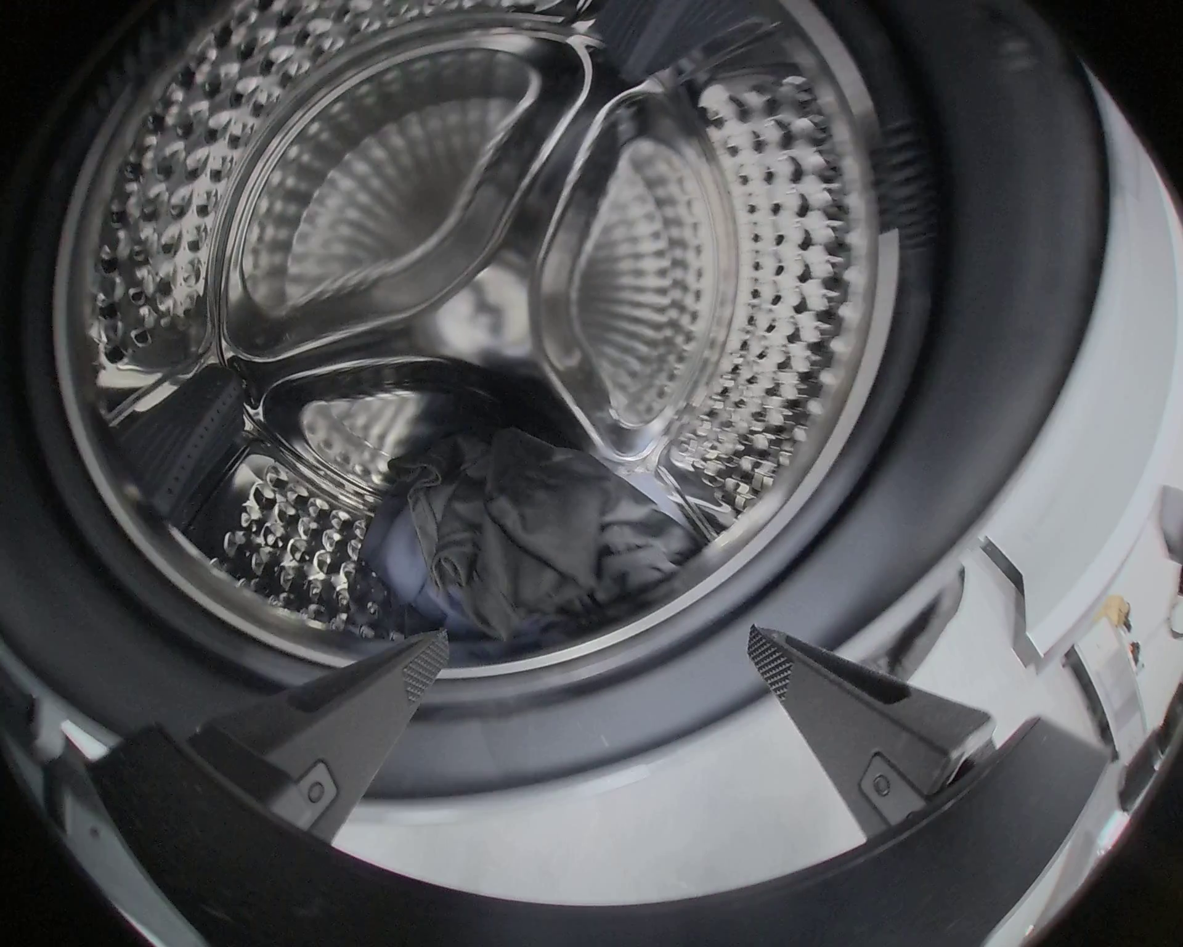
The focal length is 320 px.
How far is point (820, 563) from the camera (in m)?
0.127
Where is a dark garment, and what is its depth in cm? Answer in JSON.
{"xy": [532, 537], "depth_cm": 18.3}
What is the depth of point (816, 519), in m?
0.134
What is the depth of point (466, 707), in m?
0.149
